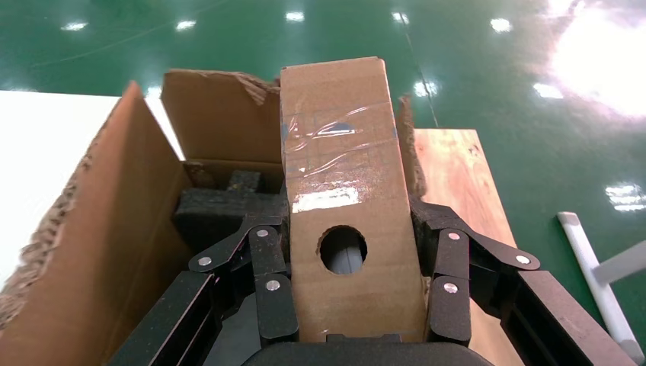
how far the black foam located at x=221, y=210 from the spot at x=81, y=146
(Unit: m) Number only. -> 0.32
how far the spot at x=63, y=72 from the spot at x=602, y=55
(Unit: m) Number only. -> 2.74
how far the spot at x=581, y=52 from the spot at x=84, y=338
(Unit: m) Number only. -> 2.28
